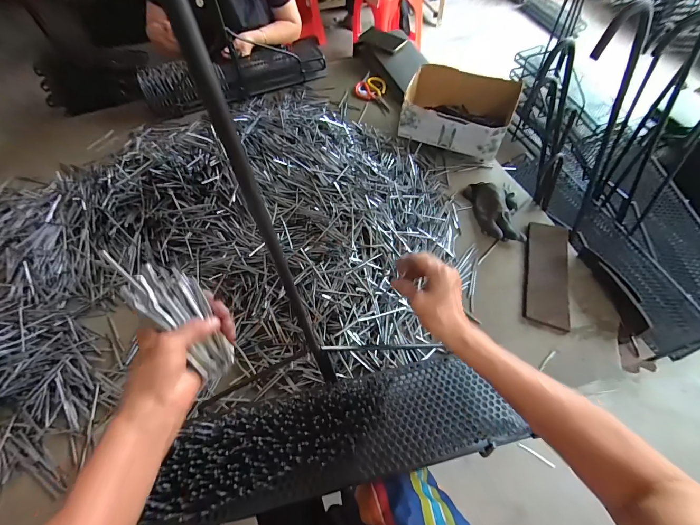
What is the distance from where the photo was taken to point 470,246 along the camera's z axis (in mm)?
738

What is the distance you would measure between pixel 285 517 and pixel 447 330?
45.8 cm

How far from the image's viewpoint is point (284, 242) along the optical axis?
0.705 meters

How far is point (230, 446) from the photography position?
0.446 metres

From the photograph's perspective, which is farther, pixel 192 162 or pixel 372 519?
pixel 192 162

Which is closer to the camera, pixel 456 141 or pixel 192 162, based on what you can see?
pixel 192 162

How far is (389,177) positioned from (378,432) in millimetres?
553

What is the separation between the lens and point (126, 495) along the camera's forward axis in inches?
10.75

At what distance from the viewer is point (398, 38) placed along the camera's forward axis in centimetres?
107.4

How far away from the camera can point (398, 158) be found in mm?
821

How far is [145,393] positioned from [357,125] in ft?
2.811

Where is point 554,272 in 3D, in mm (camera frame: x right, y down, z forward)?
(434, 21, 680)

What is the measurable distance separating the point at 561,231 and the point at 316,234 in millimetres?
548

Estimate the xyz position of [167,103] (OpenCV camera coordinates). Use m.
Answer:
(-0.581, -0.507, 1.020)

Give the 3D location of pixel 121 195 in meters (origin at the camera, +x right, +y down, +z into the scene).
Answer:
(-0.550, -0.162, 0.769)

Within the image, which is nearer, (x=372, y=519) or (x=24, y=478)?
(x=372, y=519)

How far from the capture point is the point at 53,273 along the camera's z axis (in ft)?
2.419

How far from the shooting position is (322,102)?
3.502 feet

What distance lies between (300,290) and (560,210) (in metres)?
0.833

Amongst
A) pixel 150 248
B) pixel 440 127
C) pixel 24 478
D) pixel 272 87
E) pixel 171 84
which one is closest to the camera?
pixel 24 478

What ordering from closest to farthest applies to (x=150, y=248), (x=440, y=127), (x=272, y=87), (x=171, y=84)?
1. (x=150, y=248)
2. (x=440, y=127)
3. (x=171, y=84)
4. (x=272, y=87)

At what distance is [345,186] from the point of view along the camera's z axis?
0.733 m

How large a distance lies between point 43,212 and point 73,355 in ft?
1.332
